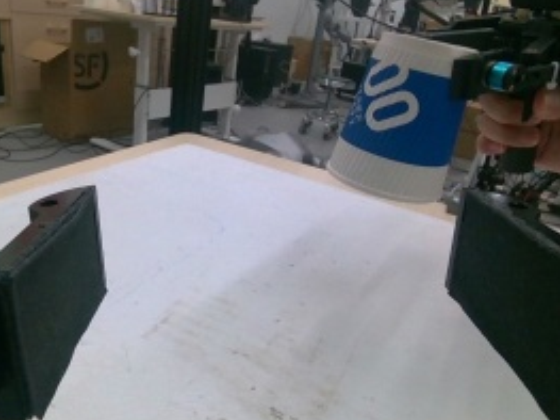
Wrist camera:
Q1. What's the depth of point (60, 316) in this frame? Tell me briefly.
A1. The z-distance from the camera to point (60, 316) is 0.074 metres.

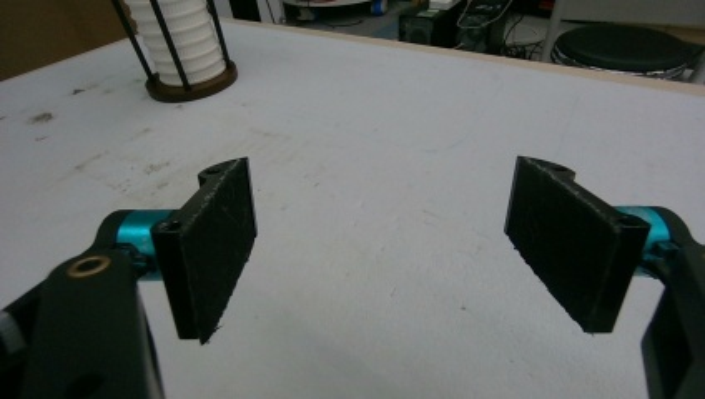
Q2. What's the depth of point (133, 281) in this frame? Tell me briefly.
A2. The z-distance from the camera to point (133, 281) is 0.063 metres.

